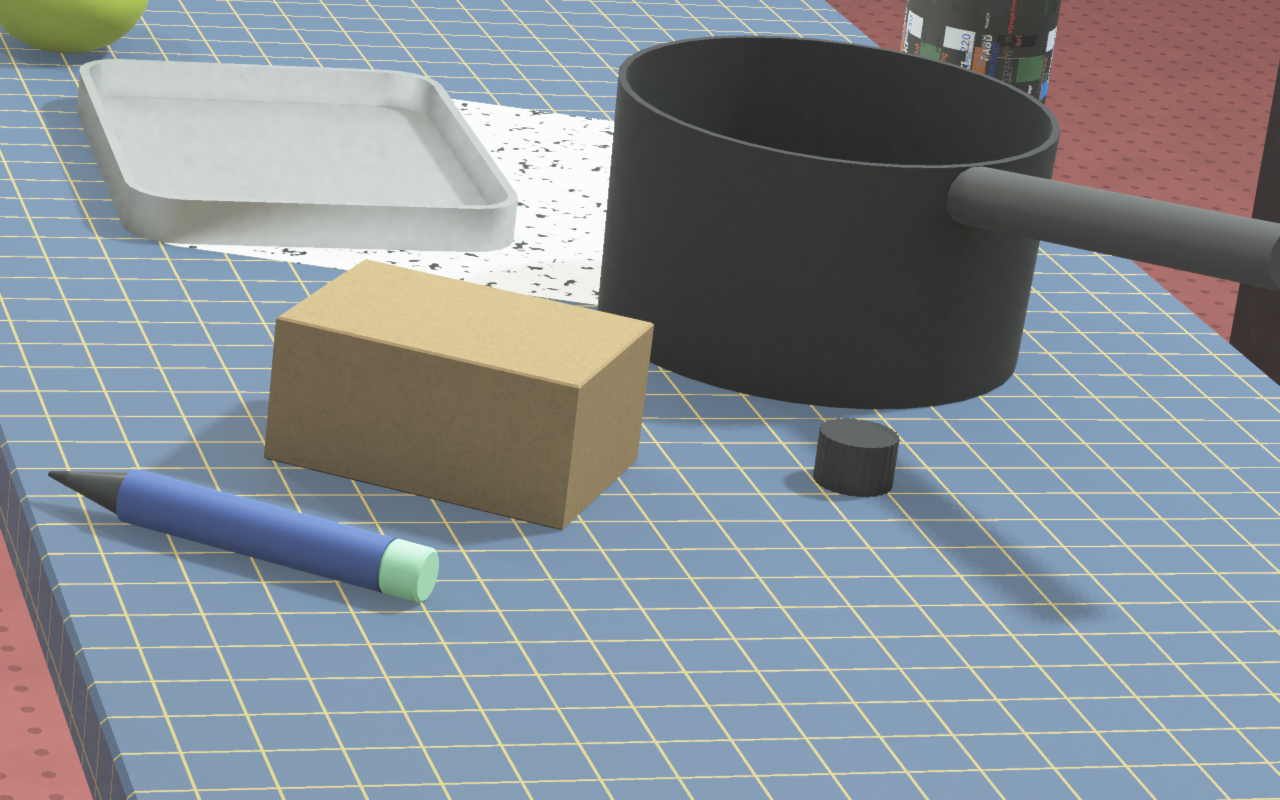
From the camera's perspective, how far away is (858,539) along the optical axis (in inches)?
52.16

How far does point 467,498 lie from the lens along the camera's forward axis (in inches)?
51.54

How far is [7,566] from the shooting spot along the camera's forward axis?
2924 mm

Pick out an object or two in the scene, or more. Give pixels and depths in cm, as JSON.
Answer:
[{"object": "pot", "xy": [854, 237], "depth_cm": 141.8}, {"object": "cap", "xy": [856, 457], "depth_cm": 135.7}]

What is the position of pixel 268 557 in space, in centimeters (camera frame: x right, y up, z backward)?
(-11.8, -5.0, -124.2)

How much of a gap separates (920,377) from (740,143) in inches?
4.47

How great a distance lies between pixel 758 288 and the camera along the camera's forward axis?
143.0 centimetres

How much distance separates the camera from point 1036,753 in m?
1.180

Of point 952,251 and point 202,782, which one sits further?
point 952,251

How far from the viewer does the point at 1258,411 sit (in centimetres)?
149.5

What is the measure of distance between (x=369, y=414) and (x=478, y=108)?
0.465m

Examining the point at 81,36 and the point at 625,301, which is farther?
the point at 81,36

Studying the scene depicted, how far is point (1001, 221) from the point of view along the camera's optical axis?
1.399 m

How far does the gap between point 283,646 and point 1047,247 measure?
0.566 m

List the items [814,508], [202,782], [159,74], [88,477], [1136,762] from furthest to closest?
[159,74] > [814,508] > [88,477] > [1136,762] > [202,782]

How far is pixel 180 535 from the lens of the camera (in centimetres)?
125.3

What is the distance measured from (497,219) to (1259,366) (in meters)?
0.723

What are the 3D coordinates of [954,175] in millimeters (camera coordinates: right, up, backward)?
(114, 82, -1419)
